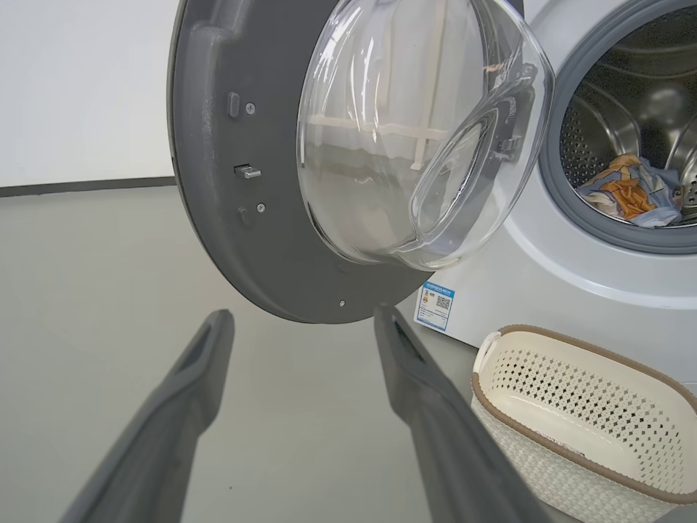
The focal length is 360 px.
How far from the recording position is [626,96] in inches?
29.10

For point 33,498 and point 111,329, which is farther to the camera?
point 111,329

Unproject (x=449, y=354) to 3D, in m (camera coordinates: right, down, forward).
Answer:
(0.204, 0.192, 0.750)

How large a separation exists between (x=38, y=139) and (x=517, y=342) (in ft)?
5.98

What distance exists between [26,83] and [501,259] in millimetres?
1748

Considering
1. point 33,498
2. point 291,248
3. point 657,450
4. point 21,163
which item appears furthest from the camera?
point 21,163

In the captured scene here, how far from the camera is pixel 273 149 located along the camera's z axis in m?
0.27

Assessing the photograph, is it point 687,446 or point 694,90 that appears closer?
point 687,446

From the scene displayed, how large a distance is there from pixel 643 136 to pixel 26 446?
125.2cm

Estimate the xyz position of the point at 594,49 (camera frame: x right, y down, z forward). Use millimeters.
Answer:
(310, -268, 455)

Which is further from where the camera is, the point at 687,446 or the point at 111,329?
the point at 111,329

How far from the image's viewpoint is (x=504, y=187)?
402 mm

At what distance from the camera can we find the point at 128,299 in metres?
0.82

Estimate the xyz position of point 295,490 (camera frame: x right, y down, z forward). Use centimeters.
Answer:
(-7.6, 32.6, 49.7)

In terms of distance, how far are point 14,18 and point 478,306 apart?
70.19 inches

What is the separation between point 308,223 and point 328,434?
0.40 metres

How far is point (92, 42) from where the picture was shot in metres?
1.17

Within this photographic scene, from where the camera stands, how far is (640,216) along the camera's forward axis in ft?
1.92

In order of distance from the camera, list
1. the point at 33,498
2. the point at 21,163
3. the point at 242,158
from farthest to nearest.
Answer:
the point at 21,163, the point at 33,498, the point at 242,158

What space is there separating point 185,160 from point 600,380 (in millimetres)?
682

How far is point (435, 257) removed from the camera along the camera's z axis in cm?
34.8

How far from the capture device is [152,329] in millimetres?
745

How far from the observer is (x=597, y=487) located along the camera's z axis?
1.402 feet
